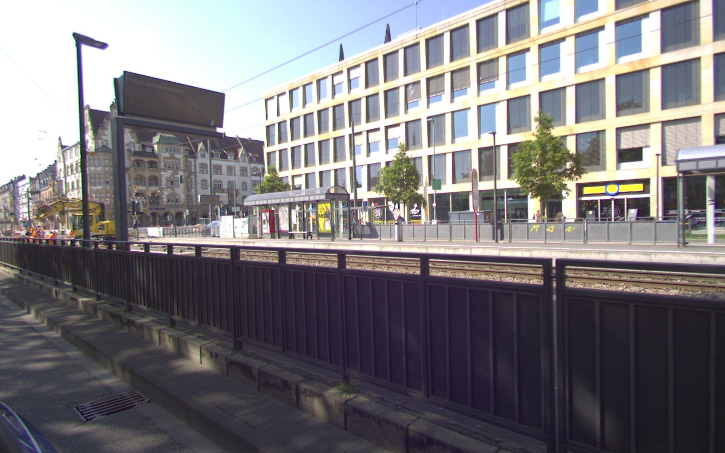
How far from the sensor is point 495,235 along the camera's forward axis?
17.9 m

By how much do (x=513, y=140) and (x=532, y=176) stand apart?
8.89 metres

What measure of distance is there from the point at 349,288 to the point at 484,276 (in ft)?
18.0

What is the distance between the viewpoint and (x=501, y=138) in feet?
118

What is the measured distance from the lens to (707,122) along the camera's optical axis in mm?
26853

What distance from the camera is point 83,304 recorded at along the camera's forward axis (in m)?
6.72

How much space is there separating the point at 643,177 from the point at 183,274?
33.0m

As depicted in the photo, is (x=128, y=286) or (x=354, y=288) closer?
(x=128, y=286)

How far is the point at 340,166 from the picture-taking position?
4954cm

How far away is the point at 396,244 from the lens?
19620 millimetres

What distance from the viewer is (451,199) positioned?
3999cm

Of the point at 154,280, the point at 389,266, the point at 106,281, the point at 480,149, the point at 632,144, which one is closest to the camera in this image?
the point at 154,280

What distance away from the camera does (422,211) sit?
137ft

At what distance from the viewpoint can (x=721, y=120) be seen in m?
26.6

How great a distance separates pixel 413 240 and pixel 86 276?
1557cm

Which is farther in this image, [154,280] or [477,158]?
[477,158]

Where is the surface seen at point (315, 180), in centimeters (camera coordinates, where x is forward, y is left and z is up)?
(5260, 592, 562)

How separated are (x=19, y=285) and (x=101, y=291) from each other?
601 cm

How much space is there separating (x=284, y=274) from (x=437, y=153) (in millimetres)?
33756

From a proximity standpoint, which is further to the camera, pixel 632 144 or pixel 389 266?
pixel 632 144

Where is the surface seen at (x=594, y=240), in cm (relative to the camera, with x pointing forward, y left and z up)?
(1537, -849, -49)

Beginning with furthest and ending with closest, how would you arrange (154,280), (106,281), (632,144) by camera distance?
1. (632,144)
2. (106,281)
3. (154,280)

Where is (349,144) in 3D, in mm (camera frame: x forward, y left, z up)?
(48753, 1446, 9276)
